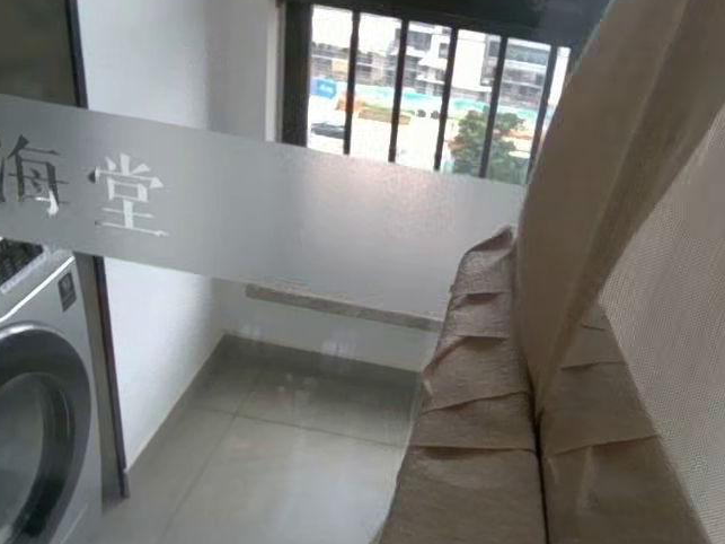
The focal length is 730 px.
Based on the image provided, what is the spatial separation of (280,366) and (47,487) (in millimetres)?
833

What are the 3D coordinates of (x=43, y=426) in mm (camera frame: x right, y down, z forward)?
(-543, 268, 1337)

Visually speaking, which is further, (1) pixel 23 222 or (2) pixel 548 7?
(2) pixel 548 7

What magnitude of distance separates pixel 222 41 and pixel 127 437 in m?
0.922

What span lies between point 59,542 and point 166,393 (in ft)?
1.488

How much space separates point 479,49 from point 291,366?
1.008 m

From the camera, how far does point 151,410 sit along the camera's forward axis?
1779 millimetres

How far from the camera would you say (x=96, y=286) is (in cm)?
143.6

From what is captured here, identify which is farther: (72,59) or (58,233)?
(72,59)

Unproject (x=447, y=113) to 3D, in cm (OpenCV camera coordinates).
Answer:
(22.0, -40.1, 187.2)

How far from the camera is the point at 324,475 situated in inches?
71.38

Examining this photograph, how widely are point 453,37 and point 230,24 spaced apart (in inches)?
20.77

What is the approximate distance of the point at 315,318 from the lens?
206.9 cm

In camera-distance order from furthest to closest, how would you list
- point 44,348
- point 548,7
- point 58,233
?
1. point 548,7
2. point 44,348
3. point 58,233

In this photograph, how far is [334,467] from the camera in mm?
1837

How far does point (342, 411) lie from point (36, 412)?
85.9 cm

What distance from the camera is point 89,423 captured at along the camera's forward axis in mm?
1451

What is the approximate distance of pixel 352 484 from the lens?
1.798 m

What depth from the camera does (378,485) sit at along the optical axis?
5.880 ft

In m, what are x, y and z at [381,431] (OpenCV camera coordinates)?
(0.056, 0.430, 1.952)

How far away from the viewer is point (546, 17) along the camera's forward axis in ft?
5.717

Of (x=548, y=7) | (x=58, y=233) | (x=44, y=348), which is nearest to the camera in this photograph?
(x=58, y=233)

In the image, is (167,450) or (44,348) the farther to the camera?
(167,450)
